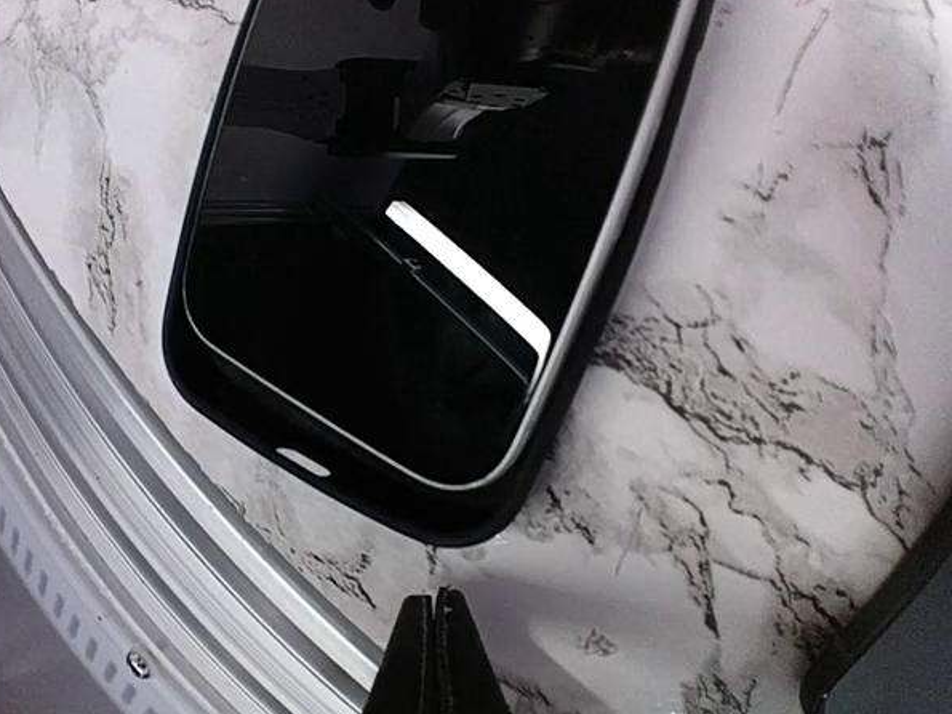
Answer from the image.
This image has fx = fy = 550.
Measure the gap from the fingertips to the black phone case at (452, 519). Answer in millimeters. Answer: ~25 millimeters
